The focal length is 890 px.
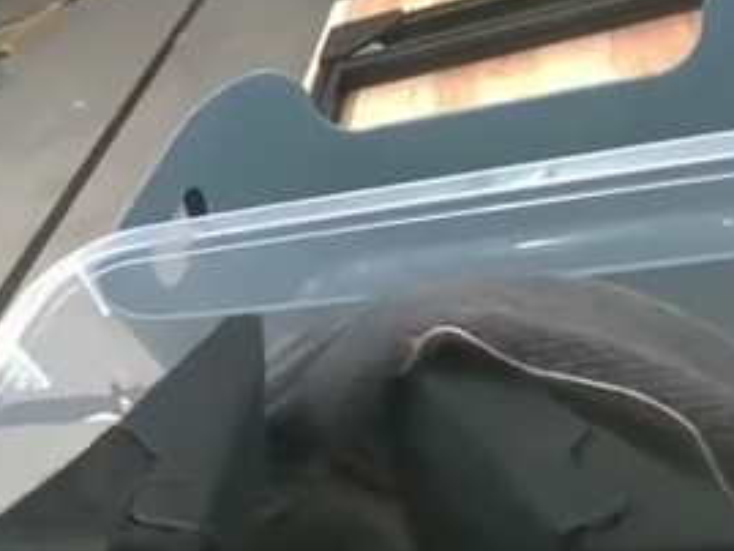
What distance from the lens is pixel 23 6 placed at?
13.982 ft

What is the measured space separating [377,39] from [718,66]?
12.91 inches

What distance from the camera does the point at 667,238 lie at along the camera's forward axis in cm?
23.5

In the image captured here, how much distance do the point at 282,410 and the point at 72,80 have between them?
3.548 m

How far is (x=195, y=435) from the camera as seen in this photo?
0.072 metres

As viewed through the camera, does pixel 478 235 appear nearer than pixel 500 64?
Yes

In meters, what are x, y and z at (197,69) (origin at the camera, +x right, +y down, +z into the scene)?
(-0.590, -0.717, 2.994)

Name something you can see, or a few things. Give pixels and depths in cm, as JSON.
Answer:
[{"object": "hat", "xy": [653, 421], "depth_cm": 9.4}]

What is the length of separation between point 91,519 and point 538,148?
38.4 centimetres

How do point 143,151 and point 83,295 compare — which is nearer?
point 83,295

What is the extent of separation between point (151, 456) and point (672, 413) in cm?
5.4

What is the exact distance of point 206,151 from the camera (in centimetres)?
40.7

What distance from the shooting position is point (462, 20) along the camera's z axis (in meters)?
0.651

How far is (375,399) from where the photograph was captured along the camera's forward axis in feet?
0.326

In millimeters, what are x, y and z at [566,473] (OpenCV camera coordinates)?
(15, 15, 71)

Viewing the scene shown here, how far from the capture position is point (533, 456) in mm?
73

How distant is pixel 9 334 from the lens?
26.4cm

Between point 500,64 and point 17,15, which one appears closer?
point 500,64
